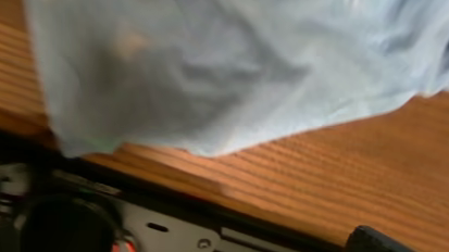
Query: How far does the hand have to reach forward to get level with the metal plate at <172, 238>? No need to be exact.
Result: ~12cm.
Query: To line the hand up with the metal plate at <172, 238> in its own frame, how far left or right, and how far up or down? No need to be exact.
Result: Left: 1cm, then down: 12cm.
